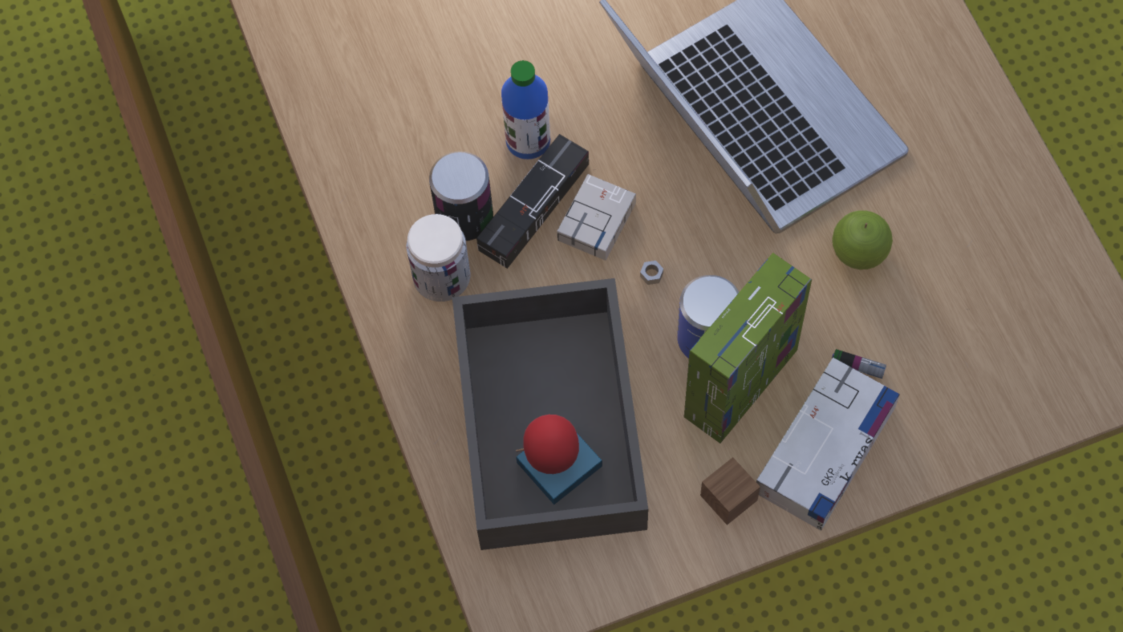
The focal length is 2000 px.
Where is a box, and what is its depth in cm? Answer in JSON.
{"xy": [596, 216], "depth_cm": 253.1}
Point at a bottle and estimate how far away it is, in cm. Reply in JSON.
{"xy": [525, 112], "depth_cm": 249.2}
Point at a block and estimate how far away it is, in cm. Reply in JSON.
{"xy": [730, 491], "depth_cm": 235.1}
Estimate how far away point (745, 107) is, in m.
2.610
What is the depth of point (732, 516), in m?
2.370
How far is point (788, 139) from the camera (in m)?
2.589
